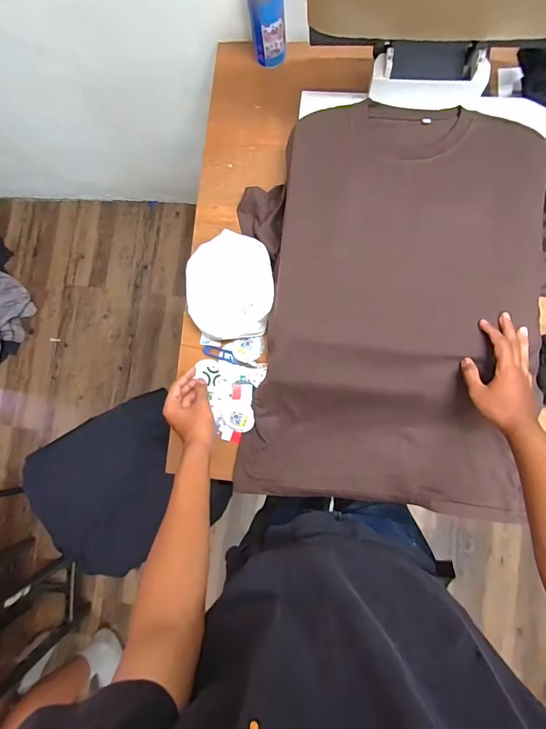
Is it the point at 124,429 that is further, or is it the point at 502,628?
the point at 502,628

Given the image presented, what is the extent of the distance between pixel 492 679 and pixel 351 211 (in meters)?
0.610

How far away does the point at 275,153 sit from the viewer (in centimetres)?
75.2

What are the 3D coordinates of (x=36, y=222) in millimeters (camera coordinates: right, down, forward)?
(-1052, -632, 1656)

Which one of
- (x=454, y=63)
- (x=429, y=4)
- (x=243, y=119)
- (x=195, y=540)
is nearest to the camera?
(x=195, y=540)

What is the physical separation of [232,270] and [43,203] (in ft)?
4.660

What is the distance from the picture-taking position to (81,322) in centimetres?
161.4

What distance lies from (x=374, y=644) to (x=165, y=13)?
2.133m

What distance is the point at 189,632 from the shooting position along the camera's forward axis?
15.12 inches

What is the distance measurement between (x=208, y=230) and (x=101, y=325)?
1.051m

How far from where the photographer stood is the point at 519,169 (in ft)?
1.930

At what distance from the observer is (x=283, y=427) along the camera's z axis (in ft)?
2.249

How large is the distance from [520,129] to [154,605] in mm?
853

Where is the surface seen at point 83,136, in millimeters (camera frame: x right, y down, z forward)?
(-854, -1024, 1674)

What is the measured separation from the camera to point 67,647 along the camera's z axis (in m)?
1.450

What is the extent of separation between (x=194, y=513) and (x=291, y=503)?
23.9 centimetres

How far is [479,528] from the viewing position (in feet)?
4.499

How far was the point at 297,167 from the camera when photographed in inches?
24.74

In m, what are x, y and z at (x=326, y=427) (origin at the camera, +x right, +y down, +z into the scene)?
(0.099, 0.117, 0.685)

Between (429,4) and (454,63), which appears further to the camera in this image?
(454,63)

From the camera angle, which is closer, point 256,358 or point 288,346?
point 288,346

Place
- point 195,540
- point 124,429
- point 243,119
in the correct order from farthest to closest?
point 124,429
point 243,119
point 195,540

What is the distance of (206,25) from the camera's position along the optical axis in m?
1.586
